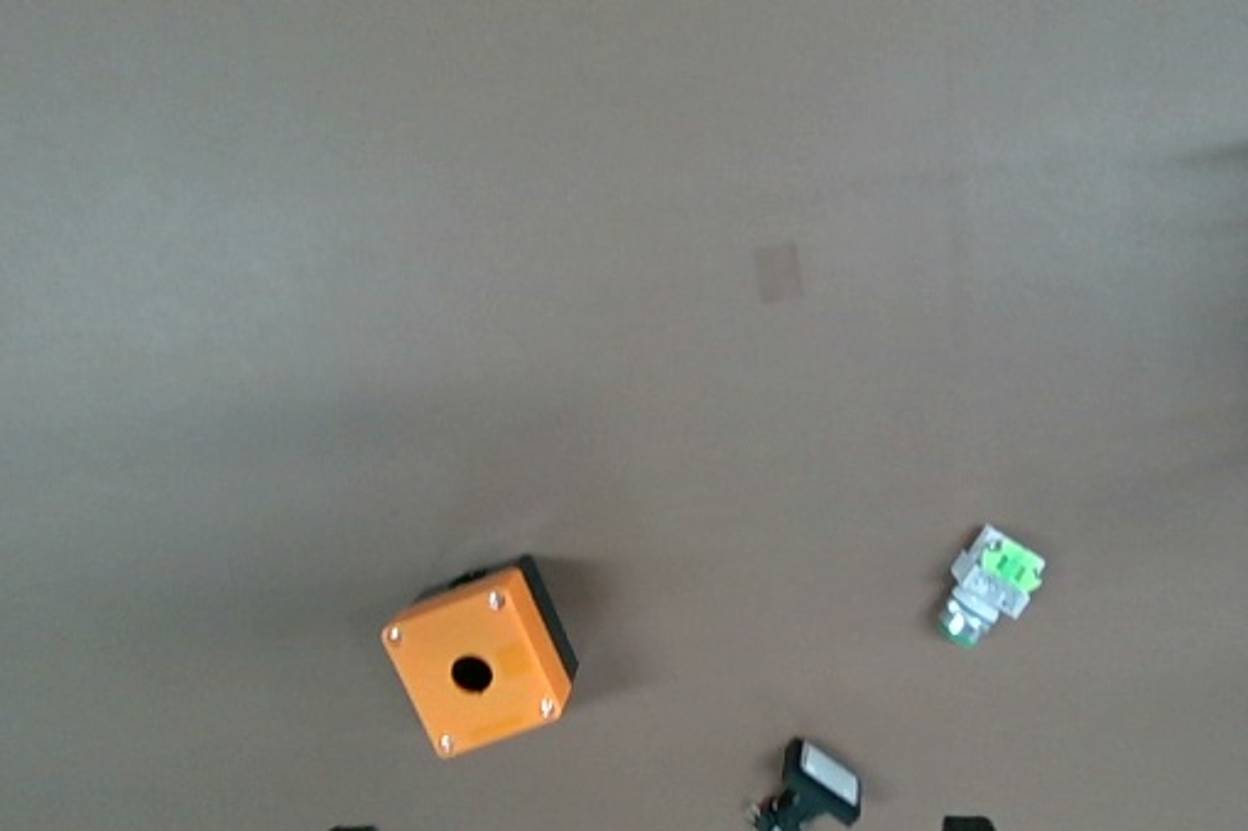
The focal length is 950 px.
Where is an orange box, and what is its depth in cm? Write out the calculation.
Pixel: (481, 655)
Edge pixels: (450, 584), (515, 735)
Size in the image = √((515 - 450)² + (735 - 584)²) = 164 px
True size ≈ 8.7 cm
Distance = focal length · true size / size in the image = 950 · 8.7 / 164 = 50.4 cm
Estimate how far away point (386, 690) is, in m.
0.56
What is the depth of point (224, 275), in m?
0.51
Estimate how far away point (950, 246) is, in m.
0.51
